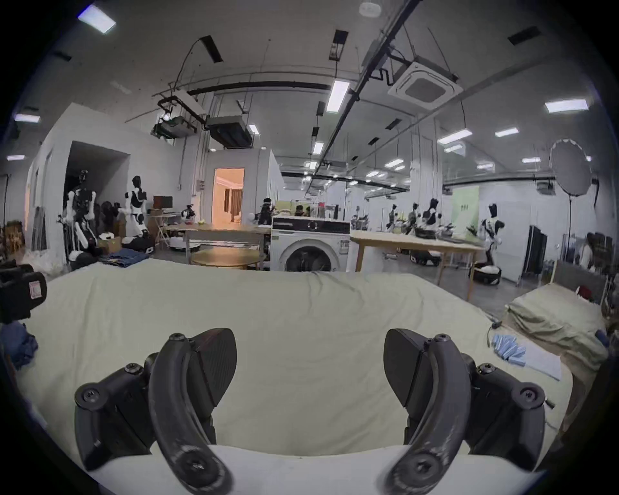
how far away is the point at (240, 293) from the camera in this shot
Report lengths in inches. 25.2 inches
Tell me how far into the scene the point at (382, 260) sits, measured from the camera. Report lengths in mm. 4091 millimeters
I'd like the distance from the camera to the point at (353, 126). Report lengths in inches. 279.7 inches
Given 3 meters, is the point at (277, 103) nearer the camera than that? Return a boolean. false
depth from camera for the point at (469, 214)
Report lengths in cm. 342.4 centimeters
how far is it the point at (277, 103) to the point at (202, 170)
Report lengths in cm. 377.0 centimeters
